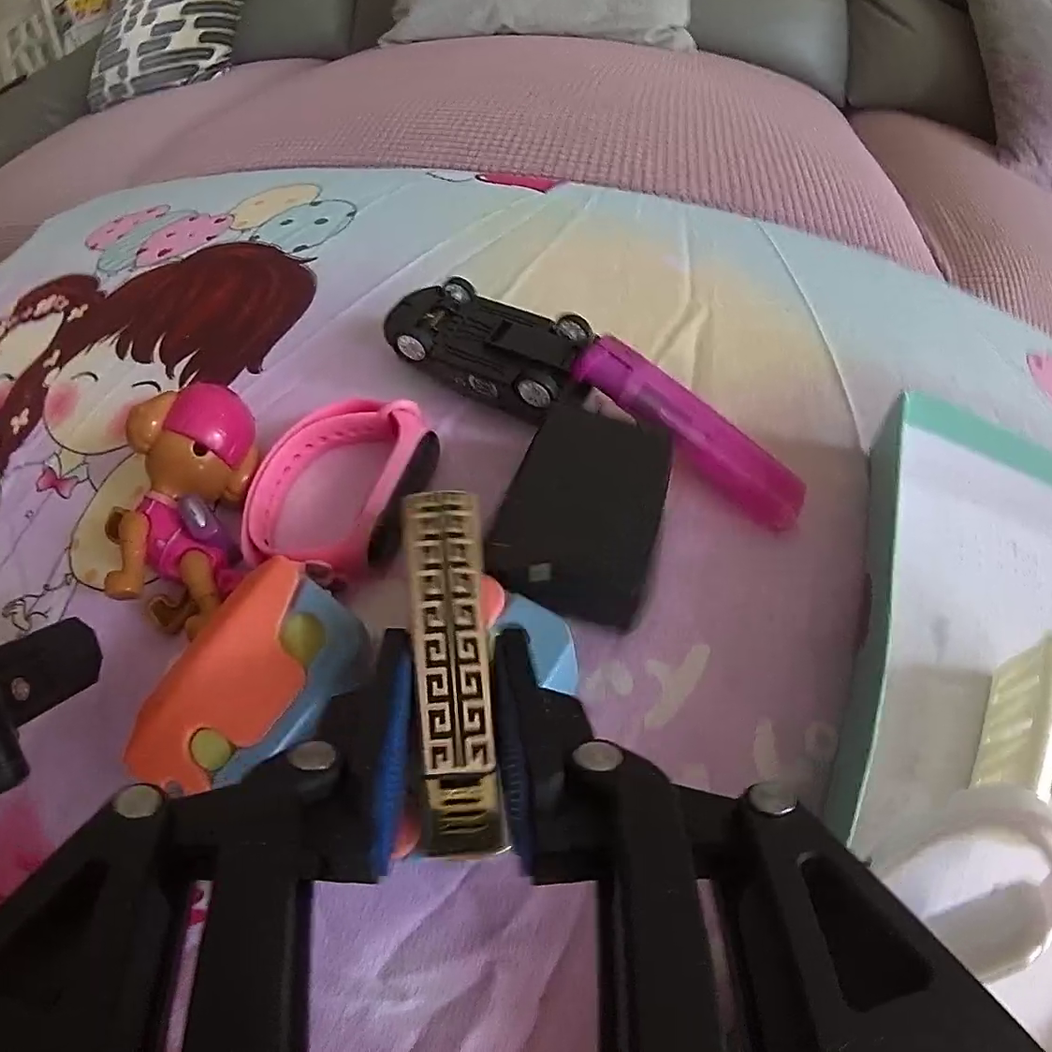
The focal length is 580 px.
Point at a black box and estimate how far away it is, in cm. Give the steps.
Pixel: (574, 534)
Opposite edges: (505, 493), (657, 532)
Size in the image = √((657 − 505)² + (532 − 493)²) = 157 px
True size ≈ 3.8 cm
Depth = focal length × true size ÷ size in the image = 580 × 3.8 ÷ 157 = 14.0 cm
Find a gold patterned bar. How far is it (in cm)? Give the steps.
Pixel: (454, 703)
Opposite edges: (416, 678), (489, 671)
Size in the image = √((489 − 416)² + (678 − 671)²) = 73 px
True size ≈ 1.4 cm
Depth = focal length × true size ÷ size in the image = 580 × 1.4 ÷ 73 = 11.1 cm
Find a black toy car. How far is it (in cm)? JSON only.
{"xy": [506, 357], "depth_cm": 17.5}
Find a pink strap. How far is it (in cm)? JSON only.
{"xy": [355, 420], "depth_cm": 17.8}
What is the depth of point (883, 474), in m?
0.135
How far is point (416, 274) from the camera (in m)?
0.238
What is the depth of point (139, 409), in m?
0.162
